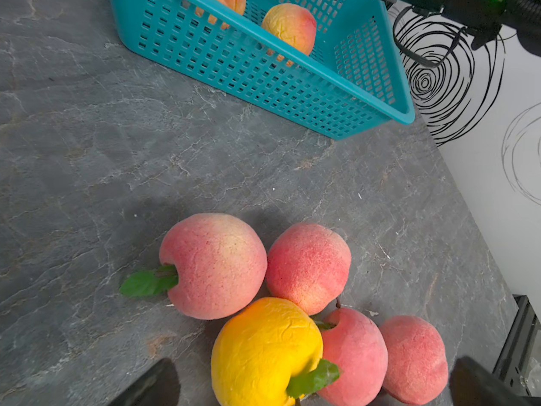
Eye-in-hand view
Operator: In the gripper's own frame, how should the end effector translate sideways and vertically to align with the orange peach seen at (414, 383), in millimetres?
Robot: To line the gripper up with the orange peach seen at (414, 383) in its own frame, it should move 97 mm to the right and 177 mm down.
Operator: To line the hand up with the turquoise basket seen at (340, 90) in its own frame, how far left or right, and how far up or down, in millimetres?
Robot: Go 29 mm to the right and 53 mm up.
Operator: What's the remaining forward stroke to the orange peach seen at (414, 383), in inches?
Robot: 4.4 in more.
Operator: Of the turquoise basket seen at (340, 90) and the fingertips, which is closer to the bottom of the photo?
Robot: The fingertips are nearer the bottom of the photo than the turquoise basket seen at (340, 90).
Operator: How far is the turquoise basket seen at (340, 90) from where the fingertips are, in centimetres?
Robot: Around 27.3 cm, I'd say.
